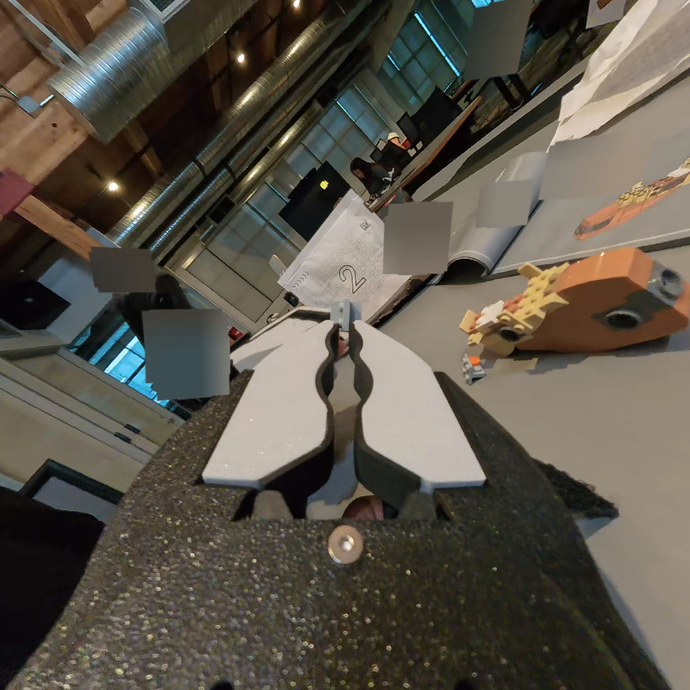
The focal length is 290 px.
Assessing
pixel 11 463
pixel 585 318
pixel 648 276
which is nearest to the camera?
pixel 648 276

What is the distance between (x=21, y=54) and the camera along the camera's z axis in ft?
7.265

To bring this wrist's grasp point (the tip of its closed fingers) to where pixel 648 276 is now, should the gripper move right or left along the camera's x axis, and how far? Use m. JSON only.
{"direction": "right", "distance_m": 0.116}

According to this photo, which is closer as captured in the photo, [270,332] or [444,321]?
[270,332]

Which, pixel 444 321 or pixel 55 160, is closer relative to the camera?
pixel 444 321

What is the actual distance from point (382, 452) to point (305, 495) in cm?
2.3

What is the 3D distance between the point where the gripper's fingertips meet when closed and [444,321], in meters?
0.166

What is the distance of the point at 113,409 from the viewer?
3198 millimetres

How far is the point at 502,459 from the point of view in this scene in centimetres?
6.8

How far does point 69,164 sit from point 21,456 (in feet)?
7.998

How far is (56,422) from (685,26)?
139.02 inches

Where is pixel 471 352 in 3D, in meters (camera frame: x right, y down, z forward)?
(0.096, 0.006, 0.221)

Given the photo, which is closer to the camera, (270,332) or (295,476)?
(295,476)

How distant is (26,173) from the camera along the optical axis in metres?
2.374

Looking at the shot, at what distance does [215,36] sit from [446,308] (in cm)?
351.5

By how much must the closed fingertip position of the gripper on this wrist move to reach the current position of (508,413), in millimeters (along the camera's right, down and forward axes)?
(92, 48, 19)

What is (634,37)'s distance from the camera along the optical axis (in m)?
0.257

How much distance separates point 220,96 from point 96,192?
7.014 feet

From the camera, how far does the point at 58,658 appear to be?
0.134ft

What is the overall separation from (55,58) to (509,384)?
3805 mm

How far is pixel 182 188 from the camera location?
4.276 metres

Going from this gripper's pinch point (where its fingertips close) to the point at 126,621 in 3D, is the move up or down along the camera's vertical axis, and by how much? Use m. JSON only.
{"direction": "down", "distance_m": 0.049}

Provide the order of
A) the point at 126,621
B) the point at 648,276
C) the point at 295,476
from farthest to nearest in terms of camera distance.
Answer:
1. the point at 648,276
2. the point at 295,476
3. the point at 126,621

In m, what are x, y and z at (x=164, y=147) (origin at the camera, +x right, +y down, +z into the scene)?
(-2.423, -2.644, 3.884)

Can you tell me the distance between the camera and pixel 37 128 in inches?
93.14

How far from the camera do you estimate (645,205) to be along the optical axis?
0.179m

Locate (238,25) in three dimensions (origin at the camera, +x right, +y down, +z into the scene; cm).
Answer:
(-121.9, -367.0, 332.3)
